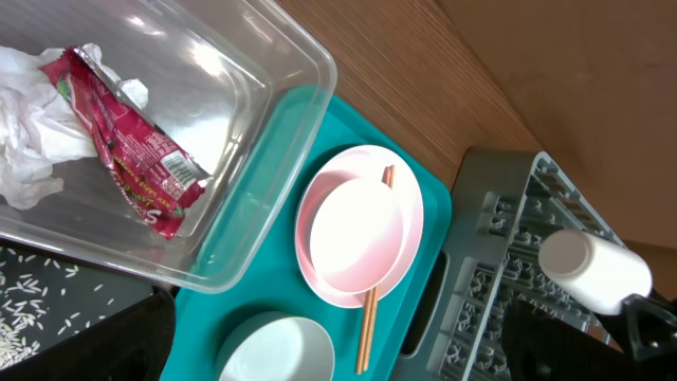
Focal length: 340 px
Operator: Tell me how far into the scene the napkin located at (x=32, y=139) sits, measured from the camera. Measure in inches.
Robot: 8in.
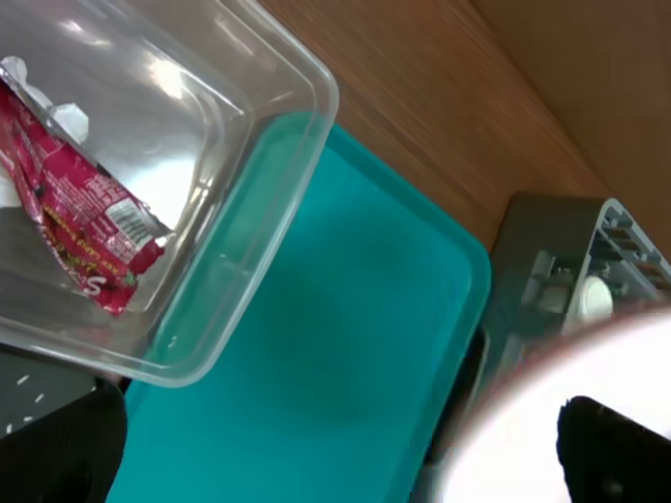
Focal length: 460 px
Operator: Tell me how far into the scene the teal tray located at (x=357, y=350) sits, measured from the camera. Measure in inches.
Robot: 16in.
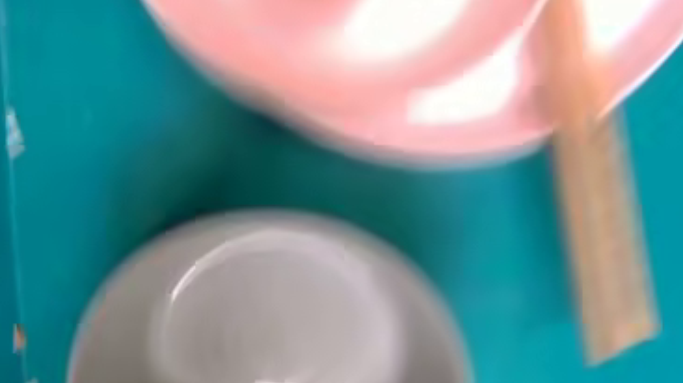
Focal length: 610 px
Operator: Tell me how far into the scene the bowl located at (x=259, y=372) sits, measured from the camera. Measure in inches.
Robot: 9in.
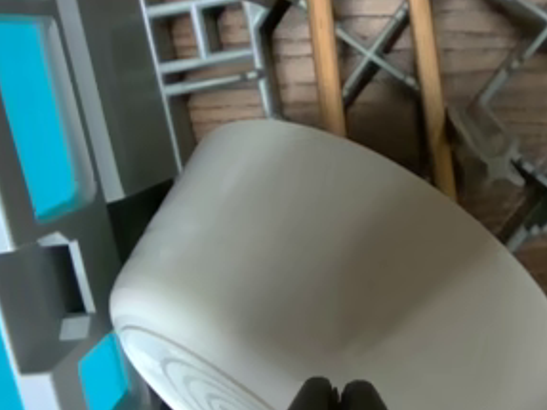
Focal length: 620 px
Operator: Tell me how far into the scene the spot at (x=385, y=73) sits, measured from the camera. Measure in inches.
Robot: 8in.
